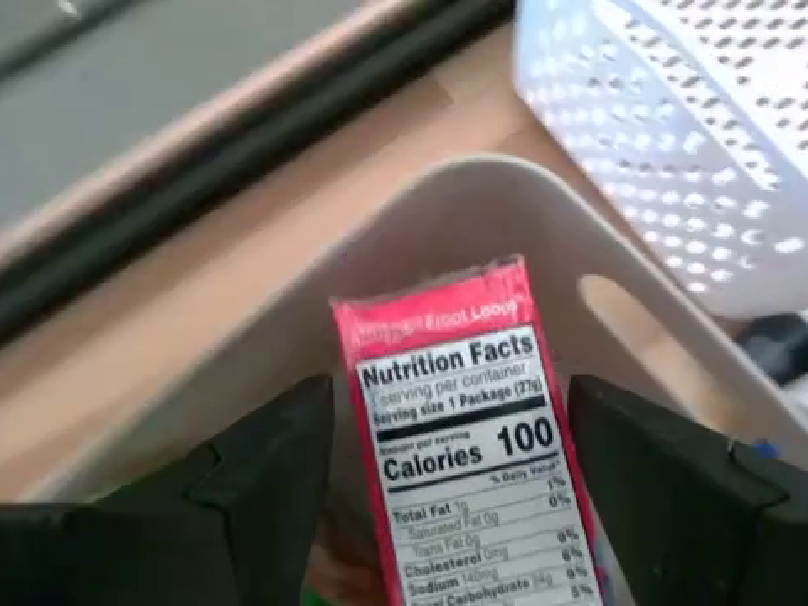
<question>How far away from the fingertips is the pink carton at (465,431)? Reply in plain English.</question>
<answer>Straight-line range from the fingertips to the pink carton at (465,431): 11 mm.</answer>
